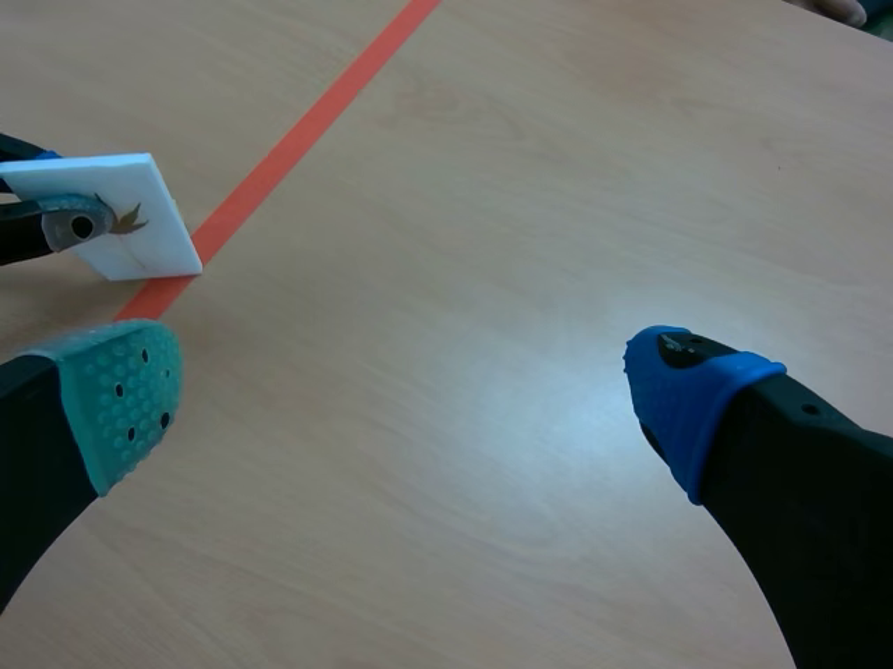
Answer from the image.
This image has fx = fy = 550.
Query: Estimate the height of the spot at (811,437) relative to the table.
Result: Approximately 22.6 cm.
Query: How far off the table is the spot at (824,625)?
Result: Approximately 21.7 cm.
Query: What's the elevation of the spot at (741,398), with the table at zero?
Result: Approximately 21.5 cm.
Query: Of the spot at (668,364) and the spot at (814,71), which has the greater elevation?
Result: The spot at (668,364).
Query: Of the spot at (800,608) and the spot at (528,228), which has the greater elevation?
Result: The spot at (800,608).
